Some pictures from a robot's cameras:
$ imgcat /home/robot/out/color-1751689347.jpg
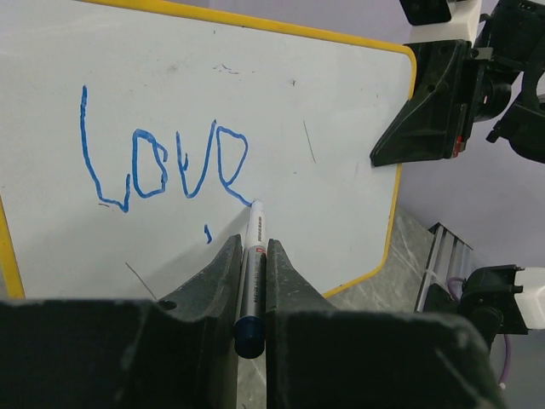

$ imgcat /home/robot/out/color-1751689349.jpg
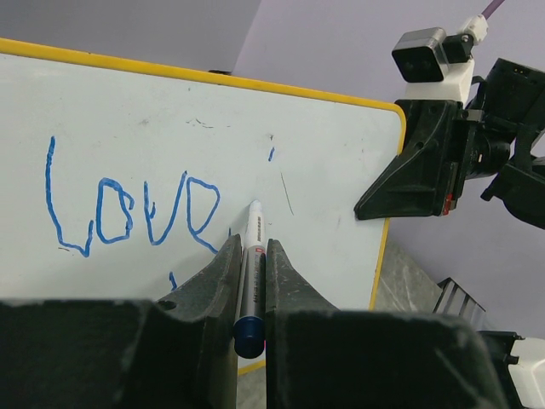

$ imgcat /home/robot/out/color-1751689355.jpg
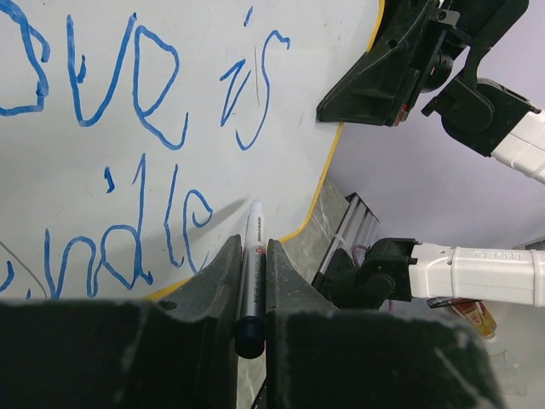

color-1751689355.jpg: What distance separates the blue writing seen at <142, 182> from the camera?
16.4cm
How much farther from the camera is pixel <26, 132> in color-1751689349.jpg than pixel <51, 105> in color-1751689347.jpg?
2.1cm
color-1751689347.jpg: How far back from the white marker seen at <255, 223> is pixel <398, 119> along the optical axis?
11.0cm
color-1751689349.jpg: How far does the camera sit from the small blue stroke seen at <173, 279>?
20.4cm
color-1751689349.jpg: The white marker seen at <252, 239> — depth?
15.5cm
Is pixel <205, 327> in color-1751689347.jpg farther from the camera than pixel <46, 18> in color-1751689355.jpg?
Nope
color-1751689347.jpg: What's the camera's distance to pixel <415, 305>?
54.3cm
